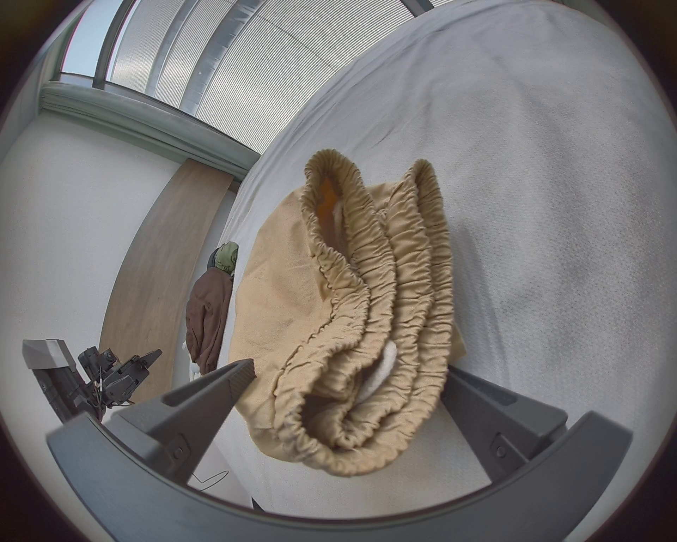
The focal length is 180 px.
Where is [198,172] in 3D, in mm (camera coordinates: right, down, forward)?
(-980, -694, 992)

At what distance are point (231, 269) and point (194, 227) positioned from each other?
28.70 inches

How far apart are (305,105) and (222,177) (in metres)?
0.811

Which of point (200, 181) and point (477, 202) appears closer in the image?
point (477, 202)

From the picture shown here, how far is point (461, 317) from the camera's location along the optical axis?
0.079 metres

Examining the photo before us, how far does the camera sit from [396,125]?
156 mm

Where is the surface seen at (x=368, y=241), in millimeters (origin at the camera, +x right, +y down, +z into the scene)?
(14, -14, 85)

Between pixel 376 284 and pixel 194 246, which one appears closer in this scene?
pixel 376 284

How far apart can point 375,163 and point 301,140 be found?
35.6cm

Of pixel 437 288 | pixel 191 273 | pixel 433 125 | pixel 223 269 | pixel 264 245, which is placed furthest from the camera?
pixel 191 273

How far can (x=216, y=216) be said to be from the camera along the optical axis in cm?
101.9

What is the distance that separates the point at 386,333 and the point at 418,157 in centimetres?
13.7

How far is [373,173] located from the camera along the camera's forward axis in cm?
16.1

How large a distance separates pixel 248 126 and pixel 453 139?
1368 mm

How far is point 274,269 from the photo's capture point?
170 mm

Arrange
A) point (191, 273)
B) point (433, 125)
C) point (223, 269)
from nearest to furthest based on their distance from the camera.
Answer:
point (433, 125), point (223, 269), point (191, 273)

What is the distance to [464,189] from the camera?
0.305 ft

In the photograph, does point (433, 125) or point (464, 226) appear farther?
point (433, 125)

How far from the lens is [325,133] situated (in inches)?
11.62

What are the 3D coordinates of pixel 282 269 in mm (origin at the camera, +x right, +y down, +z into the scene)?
(-50, -2, 160)

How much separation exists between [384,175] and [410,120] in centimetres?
7.2

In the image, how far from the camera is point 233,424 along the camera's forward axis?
22.7cm

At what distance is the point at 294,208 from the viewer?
168 millimetres
